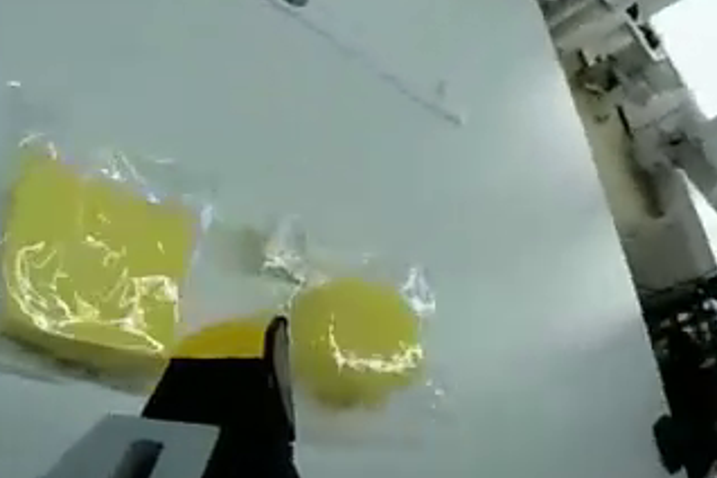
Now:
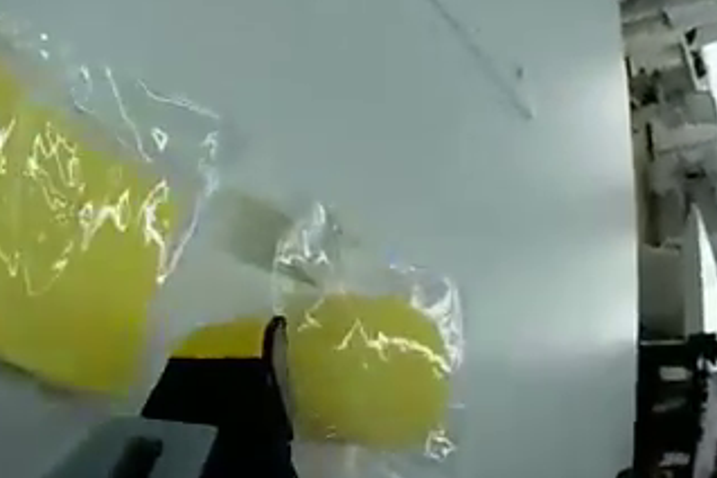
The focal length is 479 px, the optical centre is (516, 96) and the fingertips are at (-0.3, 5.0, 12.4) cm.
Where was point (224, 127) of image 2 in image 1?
[207, 175]
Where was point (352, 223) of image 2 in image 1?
[317, 229]
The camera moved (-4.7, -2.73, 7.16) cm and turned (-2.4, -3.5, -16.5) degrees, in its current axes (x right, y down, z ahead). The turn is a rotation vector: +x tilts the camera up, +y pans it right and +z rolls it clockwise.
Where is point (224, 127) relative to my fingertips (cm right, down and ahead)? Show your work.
Same point in image 1: (207, 175)
Lens distortion: too large to triangulate
Depth: about 17.6 cm
Right of the camera: about -12.4 cm
Down from the camera: about 1.3 cm
From the fingertips = (right, down, depth) - fingertips = (-12.4, 1.3, 17.6) - (-0.3, 5.0, 12.4) = (-12.1, -3.7, 5.2) cm
Would the fingertips close on that exact spot? no
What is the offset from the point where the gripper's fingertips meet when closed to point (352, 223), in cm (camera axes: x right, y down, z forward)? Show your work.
Same point in image 1: (317, 229)
Lens distortion: noticeable, but triangulation still works here
With the camera's turn undone = (317, 229) rotated by (2.4, 3.5, 16.5) degrees = (326, 149)
Shift in y = 149 - 223 = -74 px
Pixels from centre = 149 - 96 = 53 px
Depth = (focal length * move down - pixels from centre * move ahead) / shift = (479 * (-2.73) - 53 * 7.16) / (-74) = (-1307.67 - 379.48) / (-74) = -1687.15 / (-74) = 22.8 cm
Right of the camera: about -8.4 cm
Down from the camera: about 6.5 cm
From the fingertips = (right, down, depth) - fingertips = (-8.4, 6.5, 22.8) - (-0.3, 5.0, 12.4) = (-8.1, 1.5, 10.4) cm
Would the fingertips close on that exact spot? no
